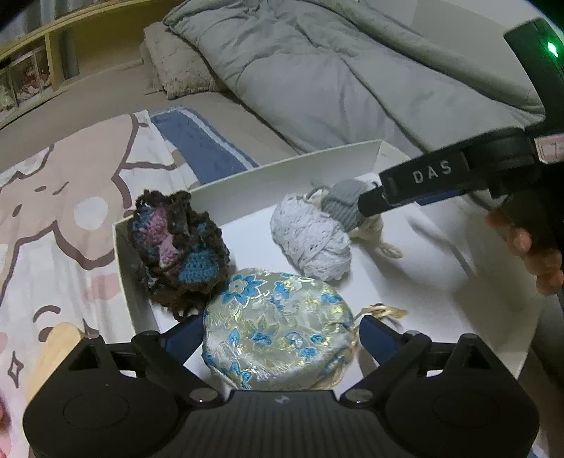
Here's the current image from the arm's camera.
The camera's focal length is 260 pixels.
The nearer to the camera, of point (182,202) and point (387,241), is point (182,202).
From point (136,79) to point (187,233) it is 30.8 in.
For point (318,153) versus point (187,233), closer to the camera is point (187,233).
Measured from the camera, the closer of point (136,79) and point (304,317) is point (304,317).
